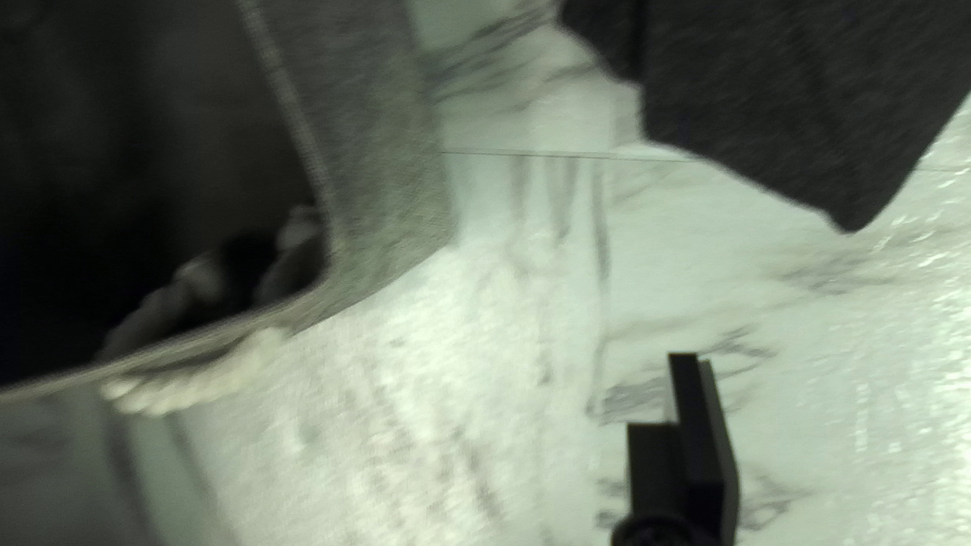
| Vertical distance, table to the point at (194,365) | 0.108 metres |
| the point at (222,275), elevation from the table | 0.035 metres |
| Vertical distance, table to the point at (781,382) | 0.000 metres |
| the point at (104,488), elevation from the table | 0.000 metres |
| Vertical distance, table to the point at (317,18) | 0.097 metres |
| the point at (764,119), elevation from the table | 0.072 metres |
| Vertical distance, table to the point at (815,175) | 0.064 metres |
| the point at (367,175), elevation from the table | 0.097 metres |
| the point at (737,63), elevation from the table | 0.076 metres |
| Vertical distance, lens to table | 0.402 metres |
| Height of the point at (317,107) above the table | 0.110 metres |
